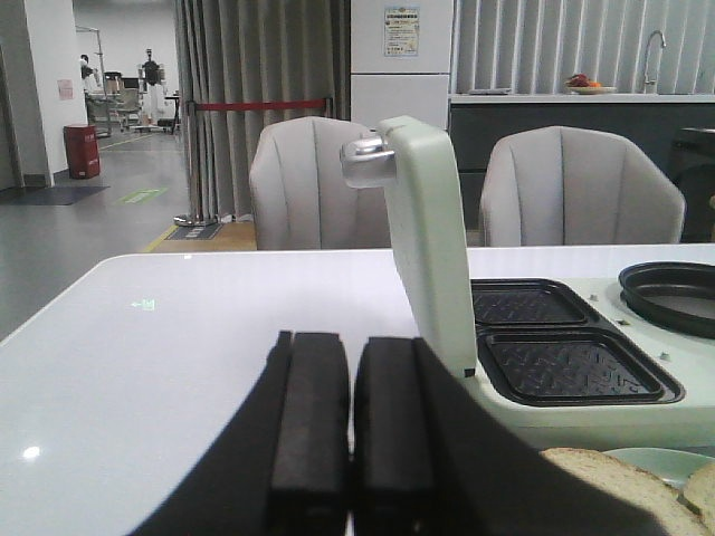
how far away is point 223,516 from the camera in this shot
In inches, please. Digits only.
2.5

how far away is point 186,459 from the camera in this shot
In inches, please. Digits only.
16.1

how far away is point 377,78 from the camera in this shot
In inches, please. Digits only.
124.6

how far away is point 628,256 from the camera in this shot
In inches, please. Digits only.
34.8

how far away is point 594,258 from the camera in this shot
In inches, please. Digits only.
34.5

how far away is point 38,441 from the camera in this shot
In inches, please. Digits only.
16.9

